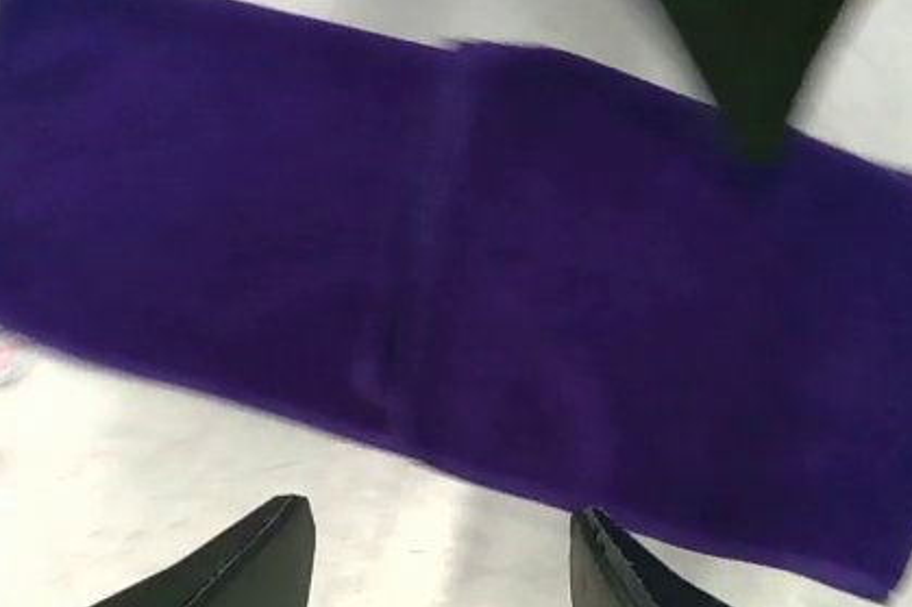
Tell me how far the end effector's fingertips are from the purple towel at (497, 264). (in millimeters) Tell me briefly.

Roughly 175 mm.

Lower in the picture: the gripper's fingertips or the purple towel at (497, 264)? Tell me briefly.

In the picture, the gripper's fingertips appear lower than the purple towel at (497, 264).

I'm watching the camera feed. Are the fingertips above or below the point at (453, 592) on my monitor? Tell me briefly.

In the picture, the fingertips are above the point at (453, 592).

